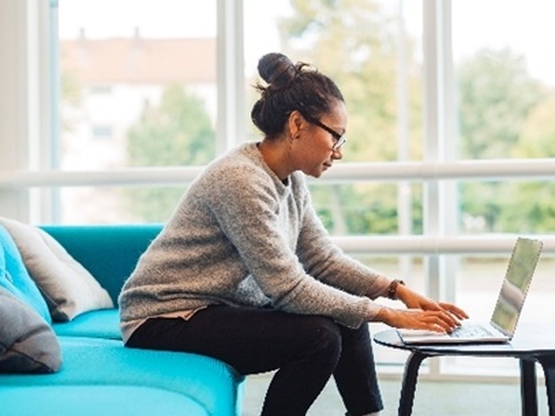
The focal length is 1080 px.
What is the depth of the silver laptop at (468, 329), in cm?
259.4
